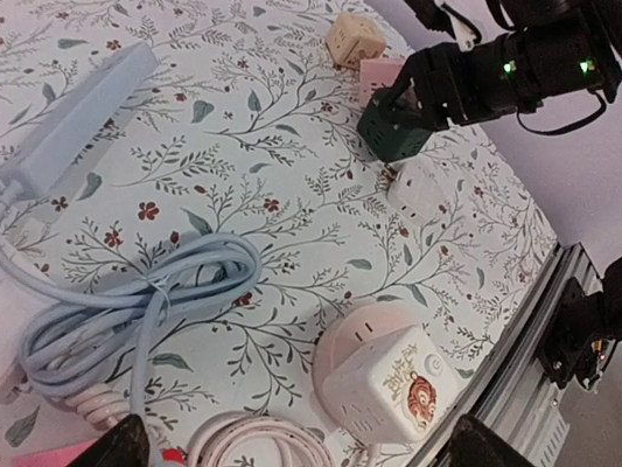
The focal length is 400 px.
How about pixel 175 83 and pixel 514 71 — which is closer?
pixel 514 71

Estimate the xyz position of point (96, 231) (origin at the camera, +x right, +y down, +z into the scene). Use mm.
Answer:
(-153, -2, 256)

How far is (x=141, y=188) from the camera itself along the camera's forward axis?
288 mm

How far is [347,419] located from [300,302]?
9.9 centimetres

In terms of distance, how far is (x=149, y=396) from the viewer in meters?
0.224

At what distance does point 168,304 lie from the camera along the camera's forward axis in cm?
21.9

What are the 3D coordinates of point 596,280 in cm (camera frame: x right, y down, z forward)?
(51.8, 8.4, 59.0)

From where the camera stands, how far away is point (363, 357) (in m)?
0.229

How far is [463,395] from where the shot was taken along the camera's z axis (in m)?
0.339

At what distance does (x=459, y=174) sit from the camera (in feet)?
1.647

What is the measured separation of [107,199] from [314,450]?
235mm

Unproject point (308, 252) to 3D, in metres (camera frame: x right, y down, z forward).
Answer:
(-0.002, 0.016, 0.332)

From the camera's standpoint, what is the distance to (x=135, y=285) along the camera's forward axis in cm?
21.4

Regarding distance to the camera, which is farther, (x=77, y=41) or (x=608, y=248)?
(x=608, y=248)

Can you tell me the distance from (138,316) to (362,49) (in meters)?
0.418

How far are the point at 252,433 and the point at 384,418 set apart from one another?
90 millimetres

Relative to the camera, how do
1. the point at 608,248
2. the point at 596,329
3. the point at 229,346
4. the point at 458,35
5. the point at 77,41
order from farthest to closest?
the point at 608,248, the point at 596,329, the point at 77,41, the point at 458,35, the point at 229,346

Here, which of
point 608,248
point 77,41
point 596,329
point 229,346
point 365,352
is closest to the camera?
point 365,352

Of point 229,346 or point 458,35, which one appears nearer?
point 229,346

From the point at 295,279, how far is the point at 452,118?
0.581ft

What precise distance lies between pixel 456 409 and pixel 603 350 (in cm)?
33.5

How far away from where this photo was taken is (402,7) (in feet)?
2.212

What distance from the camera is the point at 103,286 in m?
0.242
